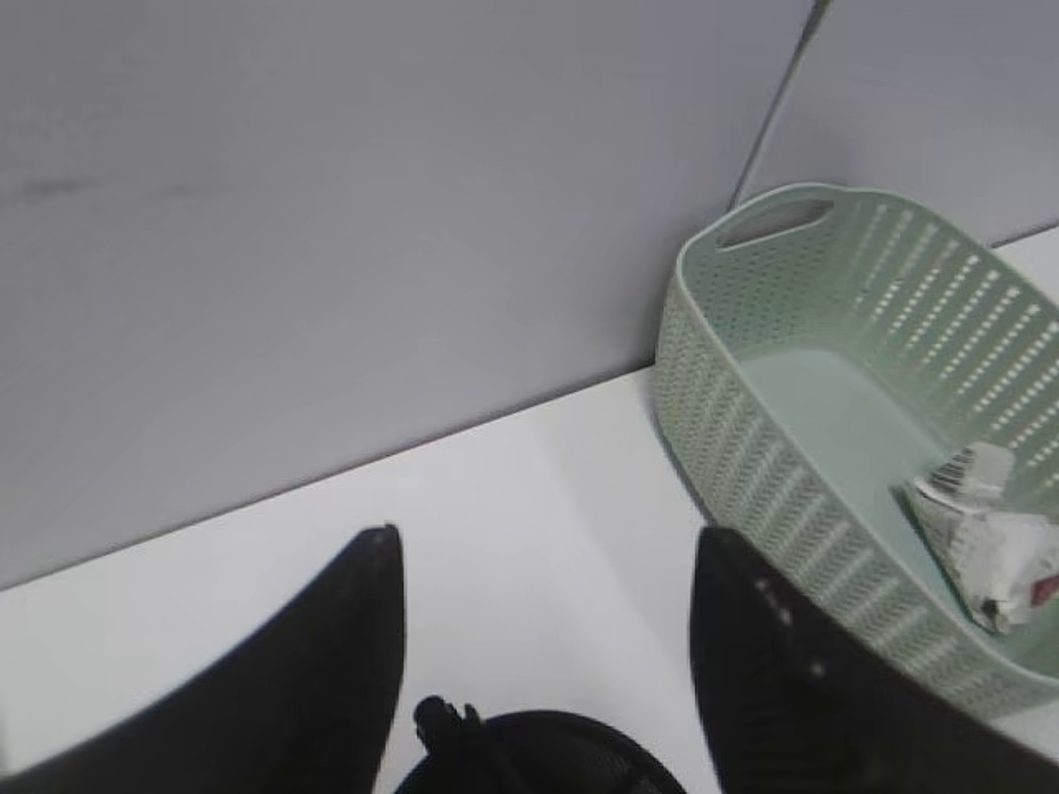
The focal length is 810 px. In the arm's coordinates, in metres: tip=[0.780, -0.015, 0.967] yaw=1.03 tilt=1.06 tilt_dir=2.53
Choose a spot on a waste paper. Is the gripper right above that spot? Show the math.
Waste paper: pixel (985, 530)
Spot straight below the gripper: (484, 757)
Gap right in the image ~ 0.206 m
Gap up in the image ~ 0.112 m
Image right, in the arm's axes = (cos(yaw), sin(yaw)) = (cos(1.03), sin(1.03)) = (0.515, 0.857)
Image up, in the arm's axes = (-sin(yaw), cos(yaw)) = (-0.857, 0.515)
Move = gap right * image right + gap up * image up = 0.206 * (0.515, 0.857) + 0.112 * (-0.857, 0.515) = (0.010, 0.234) m
New position = tip + move = (0.780, -0.015) + (0.010, 0.234) = (0.790, 0.219) m
Distance to move = sqrt(0.010**2 + 0.234**2) = 0.234 m
Lined up (within 0.02 m)? 0.234 >= 0.02, so no
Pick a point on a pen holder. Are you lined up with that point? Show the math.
Pen holder: pixel (546, 763)
Spot straight below the gripper: (484, 757)
Gap right in the image ~ 0.017 m
Gap up in the image ~ 0.002 m
Image right, in the arm's axes = (cos(yaw), sin(yaw)) = (cos(1.03), sin(1.03)) = (0.515, 0.857)
Image up, in the arm's axes = (-sin(yaw), cos(yaw)) = (-0.857, 0.515)
Move = gap right * image right + gap up * image up = 0.017 * (0.515, 0.857) + 0.002 * (-0.857, 0.515) = (0.007, 0.016) m
New position = tip + move = (0.780, -0.015) + (0.007, 0.016) = (0.787, 0.001) m
Distance to move = sqrt(0.007**2 + 0.016**2) = 0.017 m
Lined up (within 0.02 m)? 0.017 < 0.02, so yes
